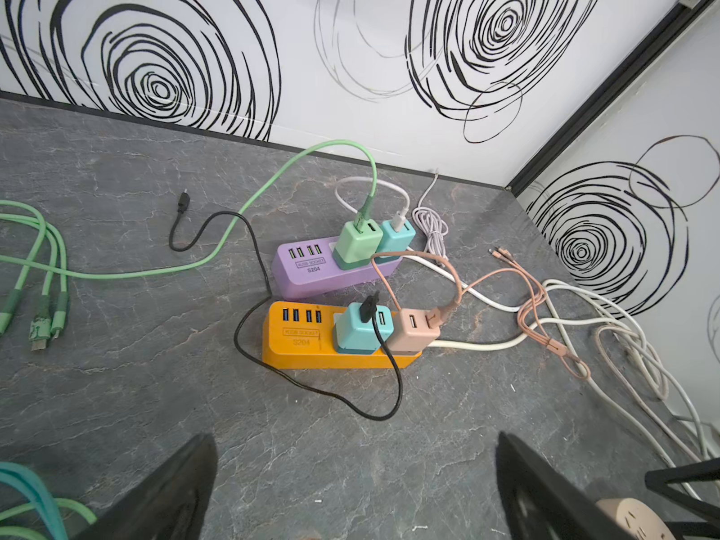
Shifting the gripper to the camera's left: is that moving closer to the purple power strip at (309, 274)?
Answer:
yes
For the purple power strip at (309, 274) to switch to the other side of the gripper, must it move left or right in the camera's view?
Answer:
right
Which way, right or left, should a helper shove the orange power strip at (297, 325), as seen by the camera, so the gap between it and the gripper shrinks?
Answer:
right
